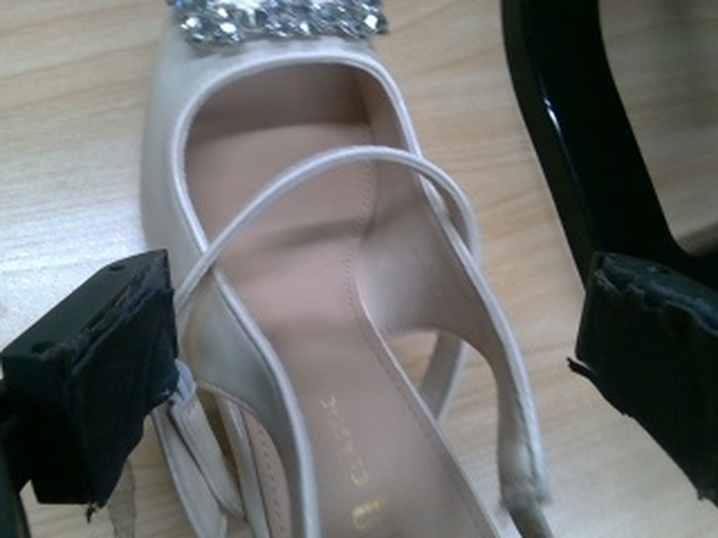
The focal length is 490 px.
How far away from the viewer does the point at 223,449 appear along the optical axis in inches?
5.48

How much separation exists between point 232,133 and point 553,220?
12.9cm

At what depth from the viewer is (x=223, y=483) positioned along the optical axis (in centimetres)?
13.3

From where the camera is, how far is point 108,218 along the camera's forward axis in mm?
145

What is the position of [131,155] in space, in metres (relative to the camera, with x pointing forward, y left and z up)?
(0.149, 0.073, 0.036)

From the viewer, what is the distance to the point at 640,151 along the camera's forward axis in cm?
20.3

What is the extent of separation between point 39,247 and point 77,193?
0.02 metres

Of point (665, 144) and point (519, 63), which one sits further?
point (665, 144)

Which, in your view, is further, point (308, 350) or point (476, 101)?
point (476, 101)

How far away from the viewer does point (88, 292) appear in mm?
74

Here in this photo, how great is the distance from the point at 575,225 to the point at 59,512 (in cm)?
19.7

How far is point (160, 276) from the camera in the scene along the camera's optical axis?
85 millimetres

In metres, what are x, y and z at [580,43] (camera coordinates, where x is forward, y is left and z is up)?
(0.201, -0.089, 0.091)

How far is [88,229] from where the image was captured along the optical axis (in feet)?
0.47

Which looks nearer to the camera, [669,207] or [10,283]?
[10,283]

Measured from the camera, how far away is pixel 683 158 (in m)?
0.23

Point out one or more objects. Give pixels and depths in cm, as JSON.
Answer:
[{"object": "shoe", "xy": [324, 370], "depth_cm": 15.3}]

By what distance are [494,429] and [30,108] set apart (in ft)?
0.61
